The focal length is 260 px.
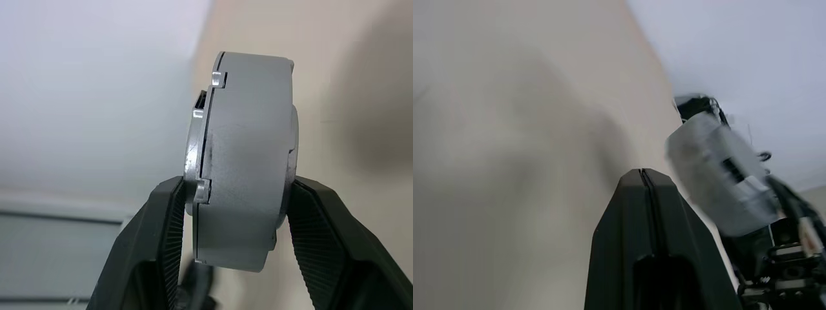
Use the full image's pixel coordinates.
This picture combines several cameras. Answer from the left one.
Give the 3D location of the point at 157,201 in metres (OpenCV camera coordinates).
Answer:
(-0.014, 0.013, 0.075)

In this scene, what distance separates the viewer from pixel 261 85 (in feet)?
0.31

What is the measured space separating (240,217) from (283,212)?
0.050ft

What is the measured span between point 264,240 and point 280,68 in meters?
0.07

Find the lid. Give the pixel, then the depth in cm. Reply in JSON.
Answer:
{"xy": [197, 151], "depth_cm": 8.9}

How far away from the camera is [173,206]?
0.07 metres

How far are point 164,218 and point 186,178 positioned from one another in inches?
1.01

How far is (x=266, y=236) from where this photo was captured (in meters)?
0.09

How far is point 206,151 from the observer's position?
0.09 m

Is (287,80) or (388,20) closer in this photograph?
(287,80)

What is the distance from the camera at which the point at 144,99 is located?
83.8cm

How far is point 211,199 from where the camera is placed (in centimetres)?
8.7

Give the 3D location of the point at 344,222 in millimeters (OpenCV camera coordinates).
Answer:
(37, 17, 67)

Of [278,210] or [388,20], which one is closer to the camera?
[278,210]

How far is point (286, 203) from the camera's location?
8.9cm

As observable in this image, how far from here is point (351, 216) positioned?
0.07m

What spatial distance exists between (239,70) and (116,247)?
0.250 feet

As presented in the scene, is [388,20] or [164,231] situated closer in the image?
[164,231]

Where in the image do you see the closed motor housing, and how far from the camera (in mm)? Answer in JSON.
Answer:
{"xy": [242, 162], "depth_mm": 85}
